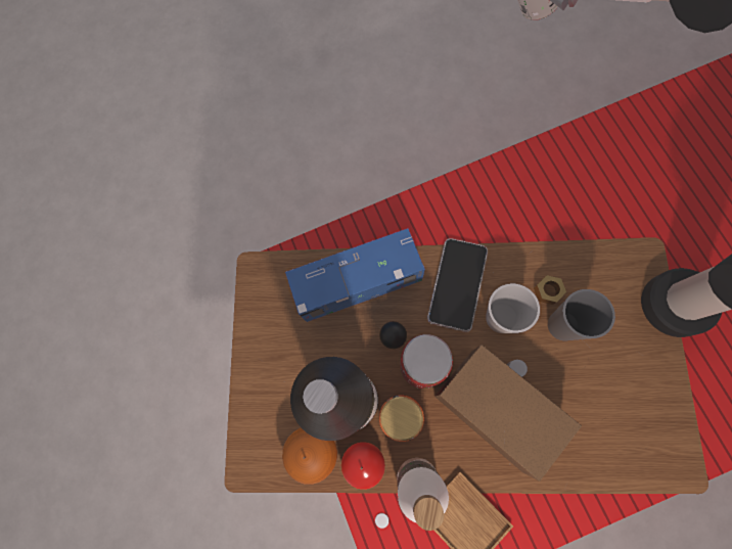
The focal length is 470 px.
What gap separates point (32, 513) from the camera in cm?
130.0

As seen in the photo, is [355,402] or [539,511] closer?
[355,402]

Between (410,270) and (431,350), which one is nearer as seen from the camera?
(431,350)

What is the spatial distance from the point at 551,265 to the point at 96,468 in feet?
4.396

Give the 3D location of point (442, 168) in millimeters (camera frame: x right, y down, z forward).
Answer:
(244, -339, 1517)

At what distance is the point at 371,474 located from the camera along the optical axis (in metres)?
0.641

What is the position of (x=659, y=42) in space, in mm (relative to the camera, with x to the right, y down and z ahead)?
(973, -768, 1594)

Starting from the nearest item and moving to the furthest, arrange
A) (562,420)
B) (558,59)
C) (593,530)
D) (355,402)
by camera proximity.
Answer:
(355,402) < (562,420) < (593,530) < (558,59)

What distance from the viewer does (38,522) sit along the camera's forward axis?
1.292m

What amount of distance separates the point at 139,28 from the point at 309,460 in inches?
70.06

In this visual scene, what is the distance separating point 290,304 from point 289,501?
2.517 feet

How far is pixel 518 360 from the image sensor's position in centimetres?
70.3

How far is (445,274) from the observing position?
2.495 feet

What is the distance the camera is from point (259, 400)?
0.731 metres

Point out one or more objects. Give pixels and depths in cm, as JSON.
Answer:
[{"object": "bottle", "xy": [328, 397], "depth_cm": 42.4}, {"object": "box", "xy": [508, 412], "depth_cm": 62.5}, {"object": "cup", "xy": [582, 316], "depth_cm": 71.4}]

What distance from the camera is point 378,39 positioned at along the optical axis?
166.5 cm

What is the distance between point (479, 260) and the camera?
764mm

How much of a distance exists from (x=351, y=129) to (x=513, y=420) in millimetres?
1194
